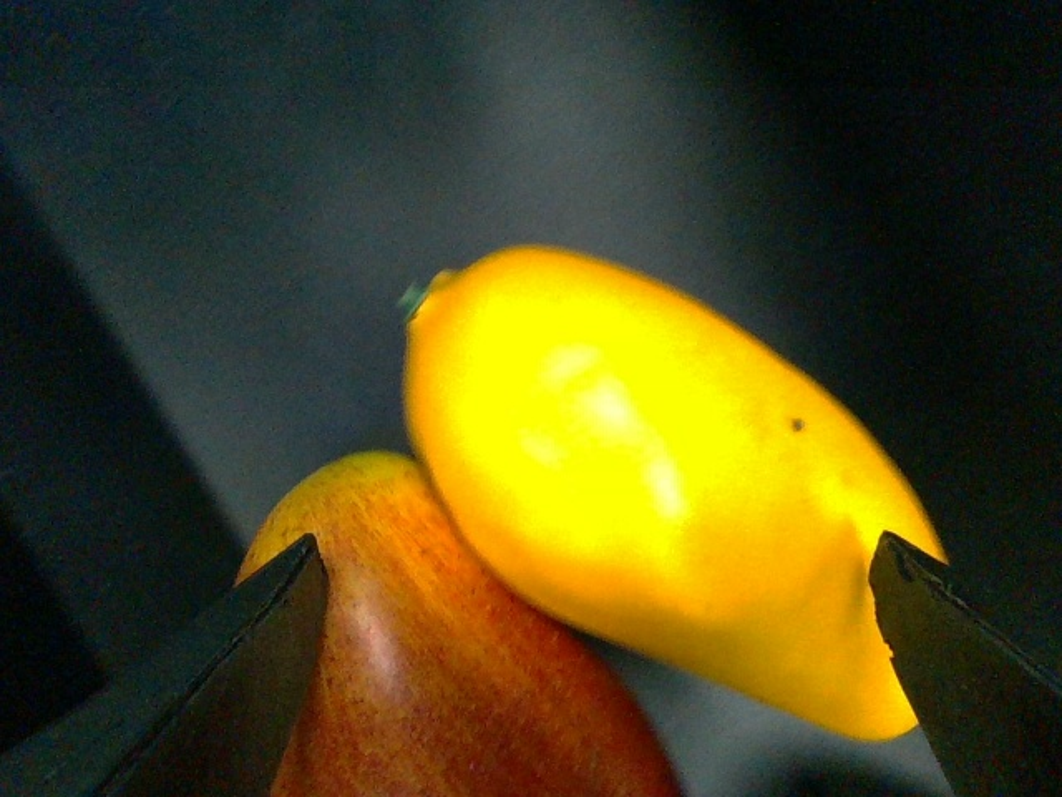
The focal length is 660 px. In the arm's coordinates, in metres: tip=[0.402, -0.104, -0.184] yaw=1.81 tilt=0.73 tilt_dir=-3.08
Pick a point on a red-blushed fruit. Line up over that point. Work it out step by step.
Red-blushed fruit: pixel (432, 664)
Going straight down, the gripper lands at: (583, 555)
Error right in the picture ≈ -0.022 m
Error up in the picture ≈ -0.015 m
Picture right, in the arm's axes = (cos(yaw), sin(yaw)) = (cos(1.81), sin(1.81)) = (-0.237, 0.972)
Picture up, in the arm's axes = (-sin(yaw), cos(yaw)) = (-0.972, -0.237)
Move = error right * picture right + error up * picture up = -0.022 * (-0.237, 0.972) + (-0.015) * (-0.972, -0.237) = (0.020, -0.018) m
New position = tip + move = (0.402, -0.104) + (0.020, -0.018) = (0.422, -0.122) m
Distance to move = sqrt(0.020^2 + (-0.018)^2) = 0.027 m
Lined up before moving (within 0.02 m)? 0.027 >= 0.02, so no
